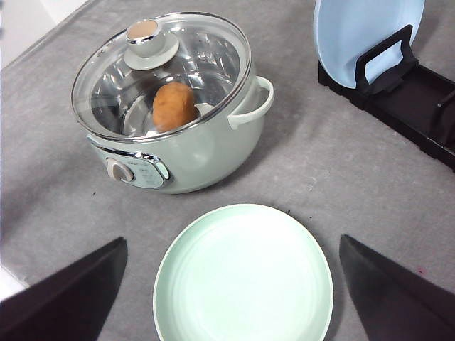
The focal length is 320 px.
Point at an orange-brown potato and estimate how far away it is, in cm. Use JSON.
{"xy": [174, 110], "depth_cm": 42.9}
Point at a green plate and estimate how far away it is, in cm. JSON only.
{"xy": [244, 275], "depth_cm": 37.9}
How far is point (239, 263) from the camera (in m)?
0.387
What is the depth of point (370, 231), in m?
0.386
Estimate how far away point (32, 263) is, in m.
0.450
